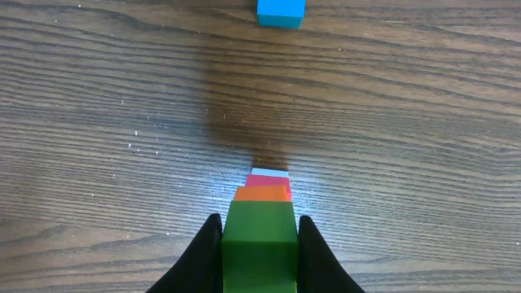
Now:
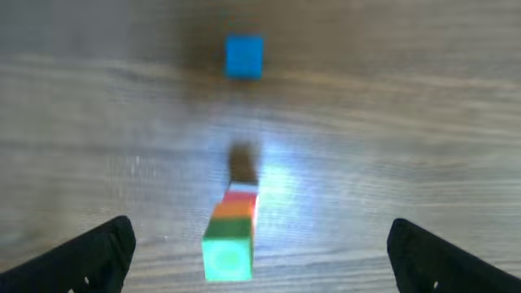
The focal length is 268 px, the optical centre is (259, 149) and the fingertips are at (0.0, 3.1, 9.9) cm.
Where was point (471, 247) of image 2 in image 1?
out of view
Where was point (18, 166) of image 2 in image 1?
out of view
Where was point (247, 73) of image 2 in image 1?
[284, 18]
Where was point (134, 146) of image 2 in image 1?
[132, 117]
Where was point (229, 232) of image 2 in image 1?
[263, 220]
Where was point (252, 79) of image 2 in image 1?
[289, 29]
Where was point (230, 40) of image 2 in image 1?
out of view
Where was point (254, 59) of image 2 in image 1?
[295, 2]
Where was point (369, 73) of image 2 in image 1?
[441, 25]
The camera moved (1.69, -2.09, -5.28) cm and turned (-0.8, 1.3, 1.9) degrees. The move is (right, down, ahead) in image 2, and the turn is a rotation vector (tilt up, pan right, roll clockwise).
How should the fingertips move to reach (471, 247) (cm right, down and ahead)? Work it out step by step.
Same point in image 1: out of view, so can't triangulate
Depth by eye ≈ 25.5 cm
Right of the camera ≈ 20.5 cm
Down from the camera ≈ 9.4 cm
From the fingertips = (right, down, depth) - fingertips = (20.5, 9.4, 25.5) - (0.0, 3.1, 9.9) = (20.5, 6.3, 15.6) cm
Would the fingertips close on that exact spot? no
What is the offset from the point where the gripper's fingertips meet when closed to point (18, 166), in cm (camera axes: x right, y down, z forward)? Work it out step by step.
Same point in image 1: out of view, so can't triangulate
Depth by eye ≈ 24.3 cm
Right of the camera ≈ -22.1 cm
Down from the camera ≈ 1.6 cm
From the fingertips = (right, down, depth) - fingertips = (-22.1, 1.6, 24.3) - (0.0, 3.1, 9.9) = (-22.1, -1.5, 14.4) cm
Would the fingertips close on that exact spot? no
